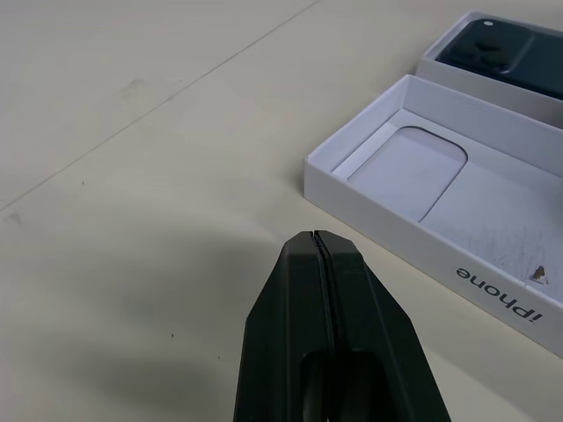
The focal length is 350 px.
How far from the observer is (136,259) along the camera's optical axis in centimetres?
14.0

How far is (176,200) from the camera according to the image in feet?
0.526

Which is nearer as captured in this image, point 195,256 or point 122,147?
point 195,256

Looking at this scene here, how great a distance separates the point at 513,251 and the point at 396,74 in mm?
134

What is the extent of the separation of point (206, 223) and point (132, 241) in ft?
0.103

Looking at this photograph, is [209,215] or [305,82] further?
[305,82]

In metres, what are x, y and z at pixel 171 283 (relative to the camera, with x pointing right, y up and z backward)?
(-0.043, -0.027, -0.133)

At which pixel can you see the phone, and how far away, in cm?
(493, 52), 21.3 cm

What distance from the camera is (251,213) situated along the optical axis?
0.156m

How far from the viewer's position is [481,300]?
0.424 ft

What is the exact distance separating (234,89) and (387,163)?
0.105 metres

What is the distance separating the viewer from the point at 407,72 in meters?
0.225

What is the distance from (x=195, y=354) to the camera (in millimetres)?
115

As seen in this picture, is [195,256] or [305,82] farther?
[305,82]

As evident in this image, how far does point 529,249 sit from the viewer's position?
14.5 cm

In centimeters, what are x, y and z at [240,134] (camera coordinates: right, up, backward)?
(-2.3, 4.2, -18.9)

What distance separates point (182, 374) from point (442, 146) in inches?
6.48

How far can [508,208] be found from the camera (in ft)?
0.523
